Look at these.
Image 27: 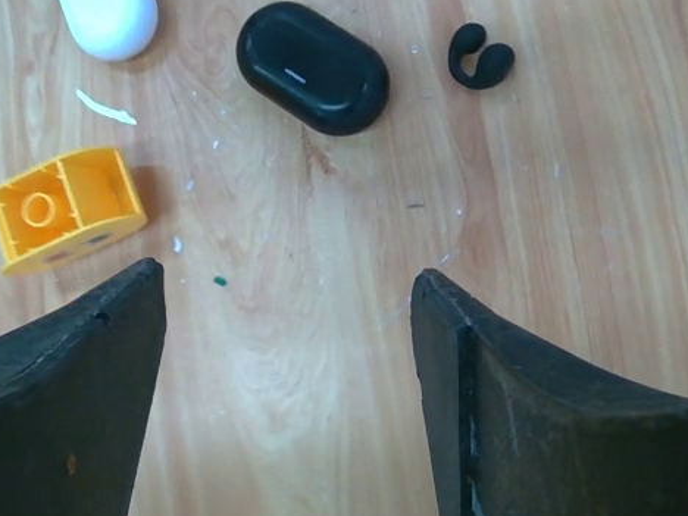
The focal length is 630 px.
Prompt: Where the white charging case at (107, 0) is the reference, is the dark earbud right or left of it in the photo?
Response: right

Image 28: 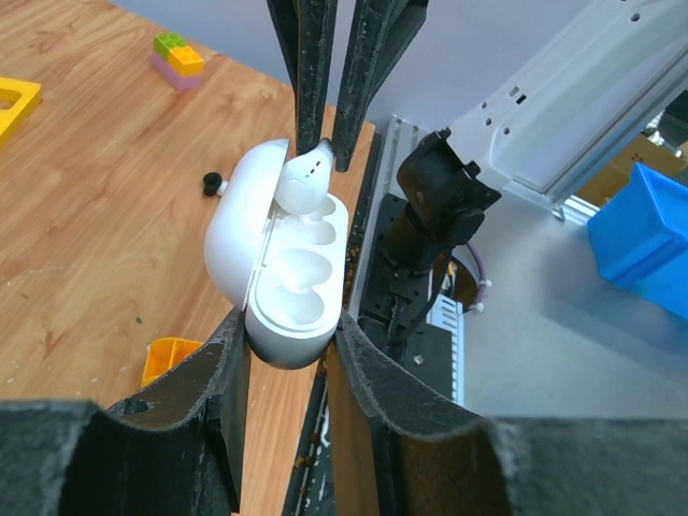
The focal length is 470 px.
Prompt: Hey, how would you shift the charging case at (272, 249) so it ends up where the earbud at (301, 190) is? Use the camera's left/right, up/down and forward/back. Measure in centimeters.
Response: 0.8 to the right, then 1.7 up, then 0.7 forward

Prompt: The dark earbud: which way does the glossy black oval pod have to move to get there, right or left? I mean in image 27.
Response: right

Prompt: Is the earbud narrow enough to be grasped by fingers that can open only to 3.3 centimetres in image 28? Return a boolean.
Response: true

